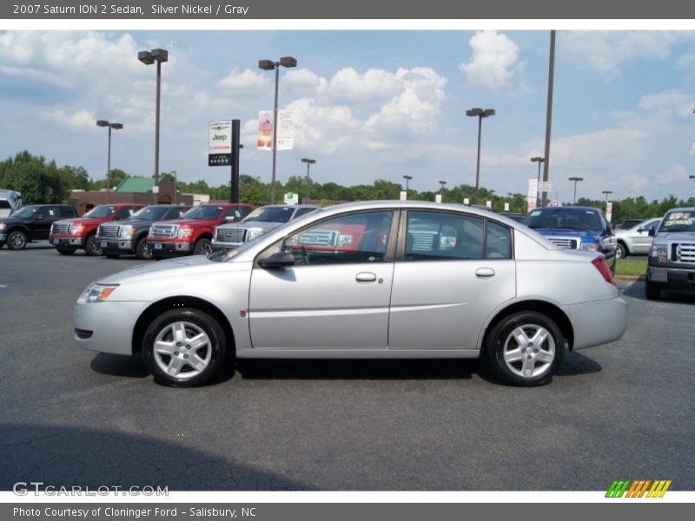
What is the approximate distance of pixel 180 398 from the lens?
5094 millimetres

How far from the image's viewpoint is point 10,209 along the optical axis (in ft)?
110

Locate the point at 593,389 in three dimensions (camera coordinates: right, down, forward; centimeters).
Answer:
(222, 116, 557)

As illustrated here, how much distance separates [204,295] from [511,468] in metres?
2.82

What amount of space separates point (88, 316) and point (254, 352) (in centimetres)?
150

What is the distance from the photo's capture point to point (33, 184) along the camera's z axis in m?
63.5

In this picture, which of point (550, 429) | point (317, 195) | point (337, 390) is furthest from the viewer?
point (317, 195)

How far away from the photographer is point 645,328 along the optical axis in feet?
27.9

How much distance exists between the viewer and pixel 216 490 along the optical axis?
139 inches

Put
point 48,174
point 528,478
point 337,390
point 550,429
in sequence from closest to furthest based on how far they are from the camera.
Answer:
point 528,478
point 550,429
point 337,390
point 48,174

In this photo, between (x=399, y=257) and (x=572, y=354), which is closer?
(x=399, y=257)

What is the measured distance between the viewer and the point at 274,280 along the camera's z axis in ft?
17.3

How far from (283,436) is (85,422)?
149 centimetres

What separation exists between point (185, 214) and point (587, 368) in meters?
15.3

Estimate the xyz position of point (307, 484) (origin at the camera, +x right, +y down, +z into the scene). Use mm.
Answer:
(-236, 1308, 3613)

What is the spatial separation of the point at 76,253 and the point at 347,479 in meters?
21.5

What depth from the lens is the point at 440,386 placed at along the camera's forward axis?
556cm

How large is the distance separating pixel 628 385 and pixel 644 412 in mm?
825

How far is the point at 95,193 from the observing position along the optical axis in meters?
72.9

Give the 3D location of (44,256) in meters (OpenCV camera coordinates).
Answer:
(-10.06, -0.13, 20.55)

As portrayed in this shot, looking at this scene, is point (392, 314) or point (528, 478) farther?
point (392, 314)

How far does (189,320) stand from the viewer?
5316 millimetres

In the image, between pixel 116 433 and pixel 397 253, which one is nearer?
pixel 116 433
